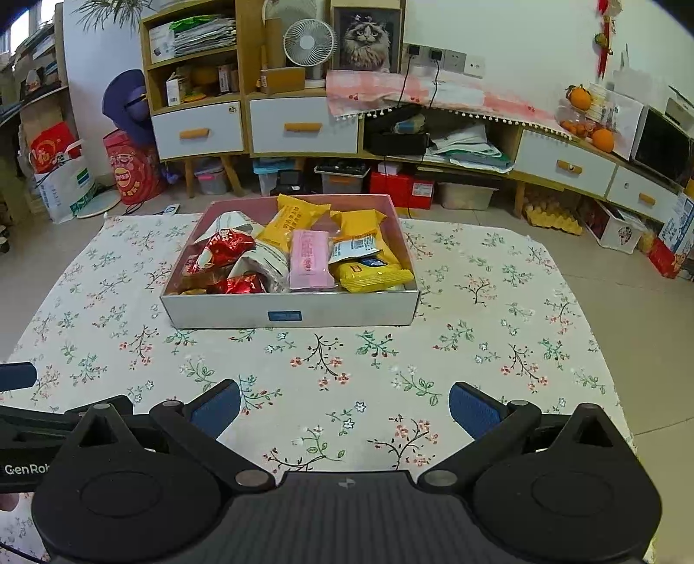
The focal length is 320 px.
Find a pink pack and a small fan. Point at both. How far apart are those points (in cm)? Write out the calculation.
Pink pack: pixel (309, 245), depth ≈ 30.9 cm
Small fan: pixel (309, 40), depth ≈ 79.1 cm
Gap in the image plane ≈ 82.8 cm
Depth gap = 79.1 - 30.9 = 48.2 cm
Total distance = sqrt(gap in the image plane^2 + depth gap^2) = sqrt(82.8^2 + 48.2^2) = 95.8 cm
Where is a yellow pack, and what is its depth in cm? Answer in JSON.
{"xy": [297, 214], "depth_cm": 36.9}
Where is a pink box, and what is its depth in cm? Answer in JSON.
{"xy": [297, 308], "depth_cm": 29.1}
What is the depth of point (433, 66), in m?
0.927
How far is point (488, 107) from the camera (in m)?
0.832
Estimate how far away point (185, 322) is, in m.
0.299
